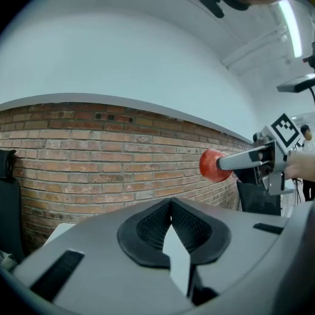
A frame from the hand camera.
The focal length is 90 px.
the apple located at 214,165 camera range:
15.8 cm
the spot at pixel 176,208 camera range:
9.1 cm
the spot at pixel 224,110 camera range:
73.2 cm
